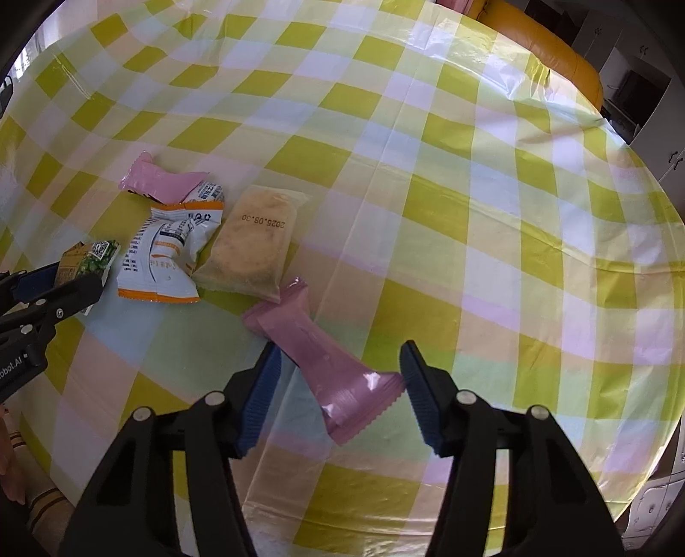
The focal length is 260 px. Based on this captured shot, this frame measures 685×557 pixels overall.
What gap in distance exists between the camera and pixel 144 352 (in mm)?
115

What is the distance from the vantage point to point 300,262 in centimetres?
15.7

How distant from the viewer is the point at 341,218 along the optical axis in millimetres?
177

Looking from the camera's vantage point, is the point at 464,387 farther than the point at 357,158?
No

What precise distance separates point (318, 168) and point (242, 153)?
68mm

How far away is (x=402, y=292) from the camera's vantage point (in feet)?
0.527

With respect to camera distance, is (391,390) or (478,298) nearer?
(391,390)

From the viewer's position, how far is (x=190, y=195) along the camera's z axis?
147 millimetres

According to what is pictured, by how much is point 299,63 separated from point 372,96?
0.112 m

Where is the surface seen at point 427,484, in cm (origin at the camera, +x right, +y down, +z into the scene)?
(4.8, 11.4, 11.1)

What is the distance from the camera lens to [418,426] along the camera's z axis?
12.6 centimetres

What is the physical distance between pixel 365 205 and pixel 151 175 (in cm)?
16.4

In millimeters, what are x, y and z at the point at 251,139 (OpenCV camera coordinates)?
(-81, -129, 203)

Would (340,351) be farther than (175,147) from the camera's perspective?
No

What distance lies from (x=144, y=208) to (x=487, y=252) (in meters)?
0.272

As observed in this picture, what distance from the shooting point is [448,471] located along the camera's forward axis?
0.115 meters

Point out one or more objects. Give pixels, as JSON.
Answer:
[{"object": "clear biscuit bag", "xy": [253, 244]}]

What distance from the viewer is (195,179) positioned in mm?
149
